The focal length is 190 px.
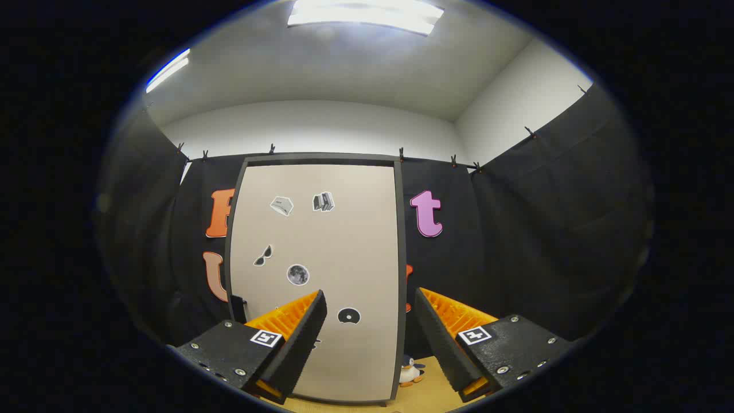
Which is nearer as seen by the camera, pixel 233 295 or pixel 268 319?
pixel 268 319

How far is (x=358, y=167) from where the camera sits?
1.301 ft

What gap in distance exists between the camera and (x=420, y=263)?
0.857 meters

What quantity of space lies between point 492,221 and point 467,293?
0.494 metres

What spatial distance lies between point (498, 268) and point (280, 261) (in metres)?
1.069

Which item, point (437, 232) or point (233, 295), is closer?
point (233, 295)

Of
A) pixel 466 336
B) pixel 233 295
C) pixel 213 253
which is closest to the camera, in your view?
pixel 466 336

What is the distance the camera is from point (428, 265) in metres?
0.859

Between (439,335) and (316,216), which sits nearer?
(439,335)

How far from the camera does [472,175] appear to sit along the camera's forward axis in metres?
1.098

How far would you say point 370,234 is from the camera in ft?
1.163

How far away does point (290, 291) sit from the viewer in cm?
30.8

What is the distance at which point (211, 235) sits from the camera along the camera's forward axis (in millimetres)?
645

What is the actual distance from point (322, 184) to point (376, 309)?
305mm

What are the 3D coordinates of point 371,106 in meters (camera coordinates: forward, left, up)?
(1.592, 0.004, 1.233)

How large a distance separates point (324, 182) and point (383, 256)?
0.685ft

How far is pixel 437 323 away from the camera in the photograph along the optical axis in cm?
8.6

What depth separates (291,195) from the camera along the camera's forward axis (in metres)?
0.364

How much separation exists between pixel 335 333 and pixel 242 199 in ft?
1.240

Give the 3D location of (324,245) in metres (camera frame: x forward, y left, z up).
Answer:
(0.341, 0.089, -0.068)

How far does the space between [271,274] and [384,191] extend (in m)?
0.300

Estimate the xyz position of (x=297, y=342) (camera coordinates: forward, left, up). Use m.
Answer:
(0.069, 0.038, -0.076)

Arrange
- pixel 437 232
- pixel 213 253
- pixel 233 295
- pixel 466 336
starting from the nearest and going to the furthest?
pixel 466 336 → pixel 233 295 → pixel 213 253 → pixel 437 232
